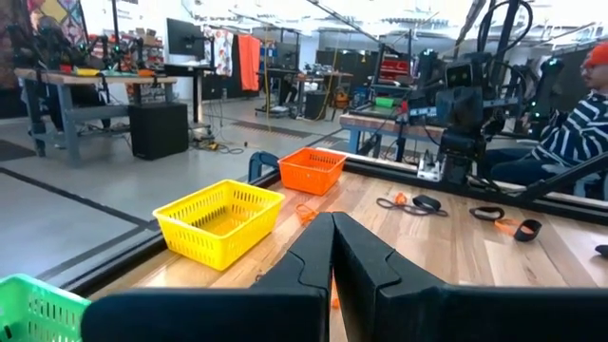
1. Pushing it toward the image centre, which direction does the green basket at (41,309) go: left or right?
right
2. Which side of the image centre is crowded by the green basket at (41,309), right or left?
left
